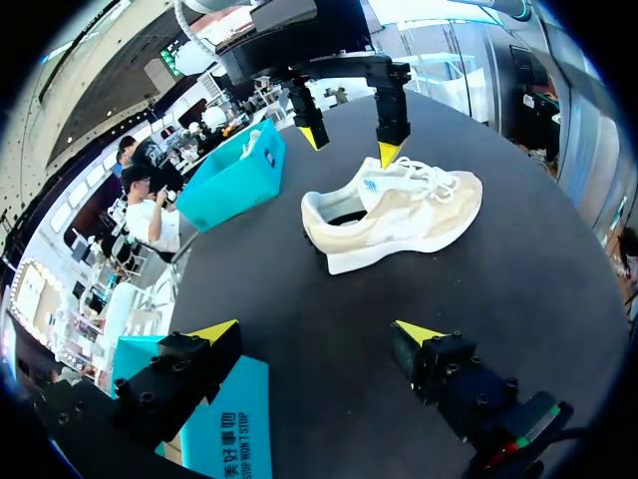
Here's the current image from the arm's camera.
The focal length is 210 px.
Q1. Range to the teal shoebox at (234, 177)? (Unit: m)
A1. 0.484 m.

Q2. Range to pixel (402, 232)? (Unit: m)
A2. 0.257 m.

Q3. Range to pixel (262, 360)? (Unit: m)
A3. 0.279 m.

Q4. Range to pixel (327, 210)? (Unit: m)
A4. 0.313 m.

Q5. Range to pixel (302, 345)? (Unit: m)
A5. 0.273 m.

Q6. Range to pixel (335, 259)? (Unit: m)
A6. 0.304 m.

